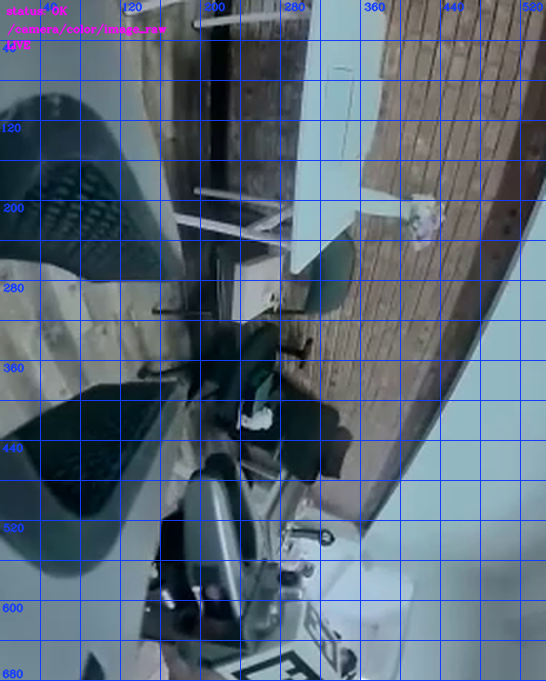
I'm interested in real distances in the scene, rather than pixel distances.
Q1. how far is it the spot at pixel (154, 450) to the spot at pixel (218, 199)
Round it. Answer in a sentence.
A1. Taking depth into account, the spot at pixel (154, 450) and the spot at pixel (218, 199) are 1.7m apart.

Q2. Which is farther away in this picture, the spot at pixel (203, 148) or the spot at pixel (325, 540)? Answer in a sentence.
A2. When the spot at pixel (203, 148) and the spot at pixel (325, 540) are compared by camera distance, the farther is the spot at pixel (325, 540).

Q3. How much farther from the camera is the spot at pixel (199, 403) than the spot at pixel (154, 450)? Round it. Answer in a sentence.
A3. Seen from the camera, the spot at pixel (199, 403) lies further off than the spot at pixel (154, 450) by about 2.1m.

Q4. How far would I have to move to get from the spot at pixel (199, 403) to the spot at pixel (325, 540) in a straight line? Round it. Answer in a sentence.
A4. The segment joining the spot at pixel (199, 403) and the spot at pixel (325, 540) has a length of 2.0m.

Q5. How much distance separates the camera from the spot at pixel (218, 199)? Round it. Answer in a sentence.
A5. From where the picture was taken, the spot at pixel (218, 199) is about 1.5m away.

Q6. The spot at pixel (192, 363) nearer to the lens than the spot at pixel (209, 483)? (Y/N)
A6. N

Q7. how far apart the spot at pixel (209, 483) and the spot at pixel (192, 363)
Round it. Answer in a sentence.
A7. In the real scene, the spot at pixel (209, 483) and the spot at pixel (192, 363) are separated by 1.8m, point to point.

